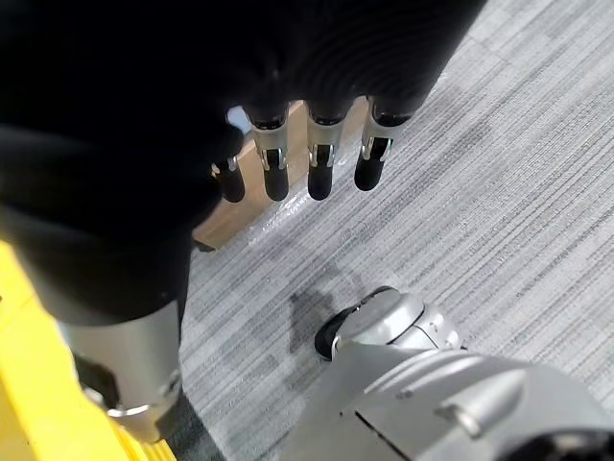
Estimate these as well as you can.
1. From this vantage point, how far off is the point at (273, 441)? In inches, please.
about 20.1 in
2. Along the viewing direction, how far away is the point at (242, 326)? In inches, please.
about 22.0 in
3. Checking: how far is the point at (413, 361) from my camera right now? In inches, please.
about 7.2 in
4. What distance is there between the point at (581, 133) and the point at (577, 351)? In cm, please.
about 39.1 cm
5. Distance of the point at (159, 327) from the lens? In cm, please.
about 7.2 cm
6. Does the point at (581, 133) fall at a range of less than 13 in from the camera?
no
